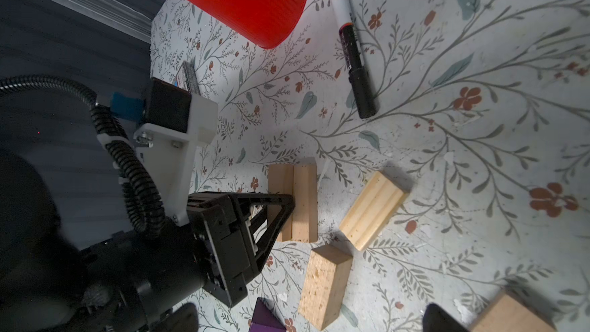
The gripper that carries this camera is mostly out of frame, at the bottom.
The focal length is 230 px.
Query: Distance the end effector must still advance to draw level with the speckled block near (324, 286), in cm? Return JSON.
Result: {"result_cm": 7.6}
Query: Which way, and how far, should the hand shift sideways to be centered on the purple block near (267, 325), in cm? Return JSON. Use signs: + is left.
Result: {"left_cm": 4.8}
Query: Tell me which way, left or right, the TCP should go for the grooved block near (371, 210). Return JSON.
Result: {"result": "right"}
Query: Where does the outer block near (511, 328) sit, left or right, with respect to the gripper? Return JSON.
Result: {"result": "right"}
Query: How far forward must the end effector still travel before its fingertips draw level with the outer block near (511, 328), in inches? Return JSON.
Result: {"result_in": 0.7}
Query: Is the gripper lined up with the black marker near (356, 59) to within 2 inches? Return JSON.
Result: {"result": false}
